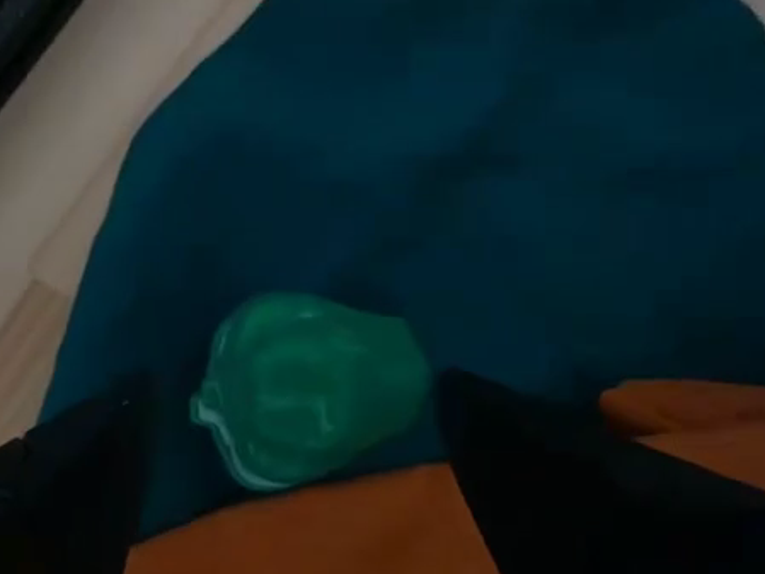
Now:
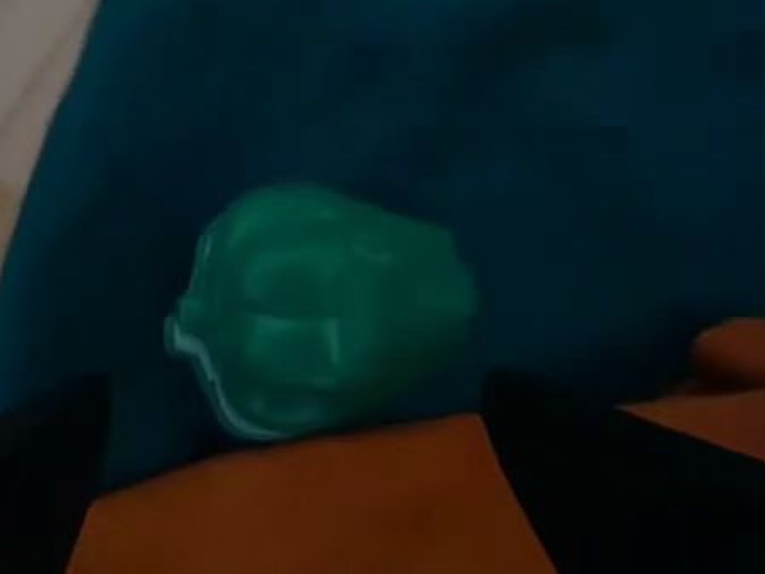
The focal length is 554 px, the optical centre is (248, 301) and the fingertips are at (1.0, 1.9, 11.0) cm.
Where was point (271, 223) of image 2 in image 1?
[271, 321]
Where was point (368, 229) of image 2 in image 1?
[344, 326]
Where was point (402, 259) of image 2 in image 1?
[371, 345]
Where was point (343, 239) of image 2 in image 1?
[325, 331]
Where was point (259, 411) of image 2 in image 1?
[264, 468]
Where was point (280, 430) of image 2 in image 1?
[280, 482]
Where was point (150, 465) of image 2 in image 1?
[177, 516]
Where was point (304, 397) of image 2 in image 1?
[298, 456]
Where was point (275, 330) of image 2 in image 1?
[276, 405]
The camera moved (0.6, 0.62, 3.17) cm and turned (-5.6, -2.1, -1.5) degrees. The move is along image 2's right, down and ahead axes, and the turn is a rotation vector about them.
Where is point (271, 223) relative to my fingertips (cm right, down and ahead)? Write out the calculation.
Match in image 1: (271, 321)
Lens distortion: small
Without the rotation = (271, 321) rotated by (5.6, 2.1, 1.5) degrees = (292, 268)
Shift in y = 268 - 223 = 45 px
Pixels from centre = 268 - 301 = -33 px
Depth = (focal length · move down - pixels from centre · move ahead) / shift = (554 · 0.62 - (-33) · 3.17) / 45 = (343.48 - (-104.61)) / 45 = 448.09 / 45 = 10.0 cm
Right of the camera = (x - centre x) · depth / focal length = (271 - 248) · 10.0 / 554 = 0.4 cm
Down from the camera = (y - centre y) · depth / focal length = (223 - 301) · 10.0 / 554 = -1.4 cm
From the fingertips = (right, down, depth) - fingertips = (0.4, -1.4, 10.0) - (1.0, 1.9, 11.0) = (-0.6, -3.3, -1.0) cm
Between the fingers? no
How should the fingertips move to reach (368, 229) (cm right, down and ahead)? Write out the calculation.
Match in image 1: (344, 326)
Lens distortion: small
Without the rotation = (344, 326) rotated by (5.6, 2.1, 1.5) degrees = (365, 275)
Shift in y = 275 - 229 = 46 px
Pixels from centre = 275 - 301 = -26 px
Depth = (focal length · move down - pixels from centre · move ahead) / shift = (554 · 0.62 - (-26) · 3.17) / 46 = (343.48 - (-82.42)) / 46 = 425.9 / 46 = 9.3 cm
Right of the camera = (x - centre x) · depth / focal length = (368 - 248) · 9.3 / 554 = 2.0 cm
Down from the camera = (y - centre y) · depth / focal length = (229 - 301) · 9.3 / 554 = -1.2 cm
From the fingertips = (right, down, depth) - fingertips = (2.0, -1.2, 9.3) - (1.0, 1.9, 11.0) = (1.0, -3.1, -1.7) cm
Between the fingers? no
